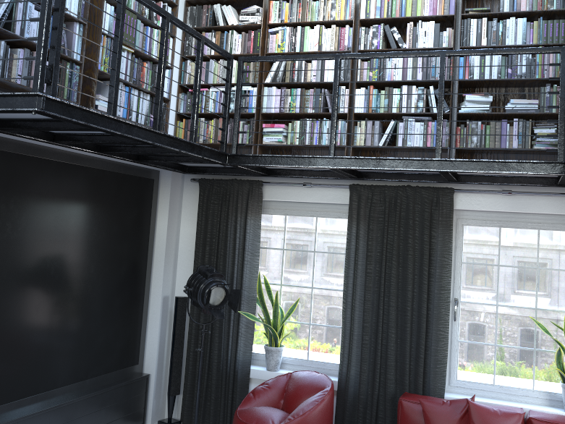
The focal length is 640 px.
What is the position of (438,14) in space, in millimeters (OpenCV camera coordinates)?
(1355, -1724, 5468)

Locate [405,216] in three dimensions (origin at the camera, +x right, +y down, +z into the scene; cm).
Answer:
(109, 4, 564)

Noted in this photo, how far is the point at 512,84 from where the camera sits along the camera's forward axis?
534 cm

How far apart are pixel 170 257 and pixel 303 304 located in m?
1.39

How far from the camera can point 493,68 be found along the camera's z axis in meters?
5.28

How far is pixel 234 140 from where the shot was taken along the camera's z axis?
534 centimetres

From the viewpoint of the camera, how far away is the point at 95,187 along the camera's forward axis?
17.8ft

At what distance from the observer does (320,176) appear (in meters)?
5.95

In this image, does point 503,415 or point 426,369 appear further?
point 426,369

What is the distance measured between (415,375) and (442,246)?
113 centimetres

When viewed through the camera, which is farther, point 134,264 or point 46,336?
point 134,264

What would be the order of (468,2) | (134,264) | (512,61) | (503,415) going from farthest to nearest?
(134,264), (468,2), (512,61), (503,415)

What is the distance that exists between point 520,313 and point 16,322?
4022mm

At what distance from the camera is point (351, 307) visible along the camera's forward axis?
227 inches

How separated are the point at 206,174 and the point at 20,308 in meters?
2.32

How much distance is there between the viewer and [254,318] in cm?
595

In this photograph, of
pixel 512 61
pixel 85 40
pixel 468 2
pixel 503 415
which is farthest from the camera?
pixel 468 2

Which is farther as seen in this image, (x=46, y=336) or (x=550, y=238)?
(x=550, y=238)

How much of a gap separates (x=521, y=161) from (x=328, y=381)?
241cm

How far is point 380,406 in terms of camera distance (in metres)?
5.65

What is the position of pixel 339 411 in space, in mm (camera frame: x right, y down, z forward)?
(510, 1766, 5773)

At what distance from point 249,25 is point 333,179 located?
1686 millimetres

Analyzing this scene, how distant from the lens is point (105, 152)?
5119 millimetres
